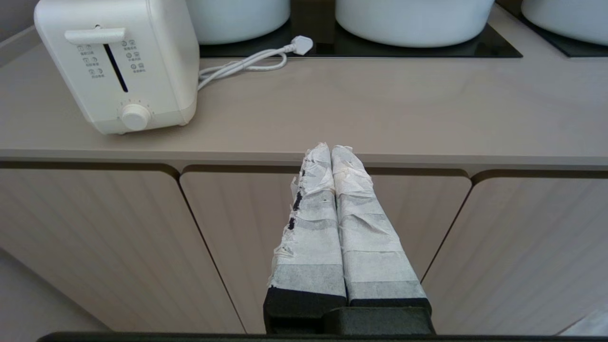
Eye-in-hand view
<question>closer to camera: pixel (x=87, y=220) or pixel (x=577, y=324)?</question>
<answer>pixel (x=87, y=220)</answer>
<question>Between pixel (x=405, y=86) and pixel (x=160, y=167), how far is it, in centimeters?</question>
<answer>39.7 cm</answer>
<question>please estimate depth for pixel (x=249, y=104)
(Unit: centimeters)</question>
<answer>47.8 cm</answer>
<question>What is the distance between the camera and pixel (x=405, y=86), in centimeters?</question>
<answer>51.0 cm</answer>
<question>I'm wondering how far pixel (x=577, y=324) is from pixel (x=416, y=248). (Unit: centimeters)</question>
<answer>58.9 cm</answer>
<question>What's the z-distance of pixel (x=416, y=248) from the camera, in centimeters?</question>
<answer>54.1 cm</answer>
